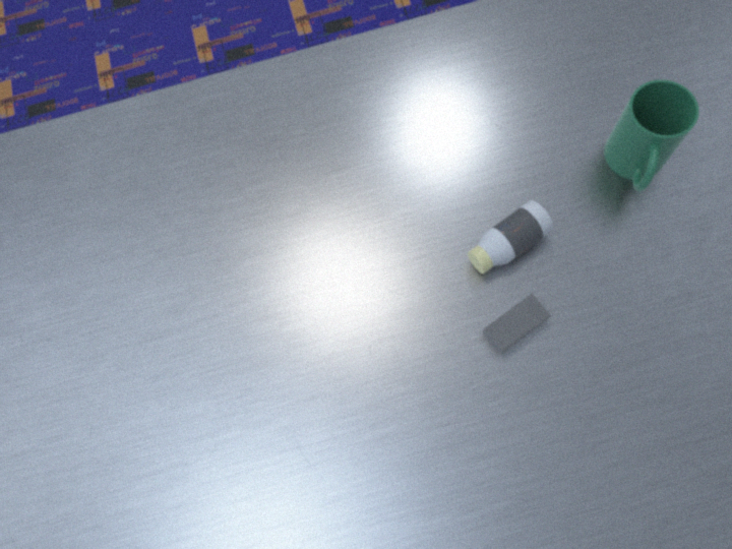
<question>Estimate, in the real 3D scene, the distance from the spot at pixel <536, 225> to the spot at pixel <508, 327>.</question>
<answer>120 millimetres.</answer>
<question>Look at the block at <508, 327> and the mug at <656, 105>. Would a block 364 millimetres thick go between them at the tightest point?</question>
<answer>Nope.</answer>
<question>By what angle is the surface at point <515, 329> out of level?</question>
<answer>0°.</answer>
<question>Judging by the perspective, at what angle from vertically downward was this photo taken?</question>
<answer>19°.</answer>
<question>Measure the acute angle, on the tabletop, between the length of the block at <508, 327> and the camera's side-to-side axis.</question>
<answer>35°.</answer>
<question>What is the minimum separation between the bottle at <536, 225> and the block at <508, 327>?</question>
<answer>44 millimetres.</answer>
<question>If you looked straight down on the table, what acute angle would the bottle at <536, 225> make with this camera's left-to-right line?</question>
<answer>36°.</answer>
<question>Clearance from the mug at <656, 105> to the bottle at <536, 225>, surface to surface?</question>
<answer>102 millimetres.</answer>
